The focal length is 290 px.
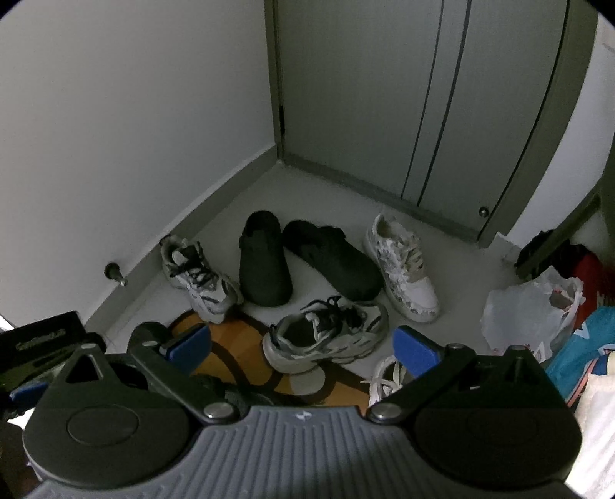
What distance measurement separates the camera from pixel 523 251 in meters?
0.666

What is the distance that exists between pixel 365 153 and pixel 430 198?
0.222m

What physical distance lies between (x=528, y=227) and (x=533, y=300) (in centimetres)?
25.7

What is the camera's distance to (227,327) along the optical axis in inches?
24.60

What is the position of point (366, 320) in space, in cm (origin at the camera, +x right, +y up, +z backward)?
(10.9, -12.0, -55.7)

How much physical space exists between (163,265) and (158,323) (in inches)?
6.12

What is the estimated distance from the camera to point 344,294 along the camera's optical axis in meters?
0.641

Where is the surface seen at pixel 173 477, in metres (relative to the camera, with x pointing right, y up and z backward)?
(-0.024, -0.038, -0.035)

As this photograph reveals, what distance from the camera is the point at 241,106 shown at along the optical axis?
0.690 meters

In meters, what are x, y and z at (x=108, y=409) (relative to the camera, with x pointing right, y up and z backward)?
(-0.047, -0.035, -0.047)

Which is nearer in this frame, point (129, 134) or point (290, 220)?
point (129, 134)

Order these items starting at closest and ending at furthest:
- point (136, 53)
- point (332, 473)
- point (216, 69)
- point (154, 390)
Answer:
1. point (332, 473)
2. point (154, 390)
3. point (136, 53)
4. point (216, 69)

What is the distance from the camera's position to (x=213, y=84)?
567 millimetres

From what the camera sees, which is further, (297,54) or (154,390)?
(297,54)

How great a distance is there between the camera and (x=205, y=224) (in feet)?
2.509

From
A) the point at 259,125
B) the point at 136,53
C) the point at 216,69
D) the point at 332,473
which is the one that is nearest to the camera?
the point at 332,473

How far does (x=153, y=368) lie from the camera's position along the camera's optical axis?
70 millimetres

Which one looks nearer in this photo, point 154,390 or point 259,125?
point 154,390

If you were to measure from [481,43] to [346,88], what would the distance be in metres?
0.366

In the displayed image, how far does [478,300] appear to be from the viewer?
0.659 metres

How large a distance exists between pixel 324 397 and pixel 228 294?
0.964 ft

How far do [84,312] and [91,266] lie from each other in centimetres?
11.1

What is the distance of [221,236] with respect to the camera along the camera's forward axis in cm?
79.5
